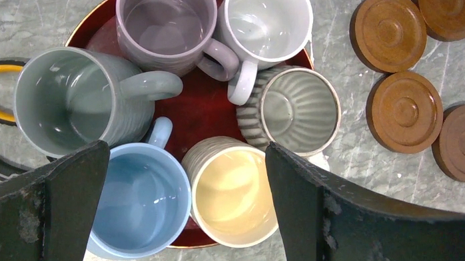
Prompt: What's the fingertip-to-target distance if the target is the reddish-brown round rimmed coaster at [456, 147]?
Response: 0.435m

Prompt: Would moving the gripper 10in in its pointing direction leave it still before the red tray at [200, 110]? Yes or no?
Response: no

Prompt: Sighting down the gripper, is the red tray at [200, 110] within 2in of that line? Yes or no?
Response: no

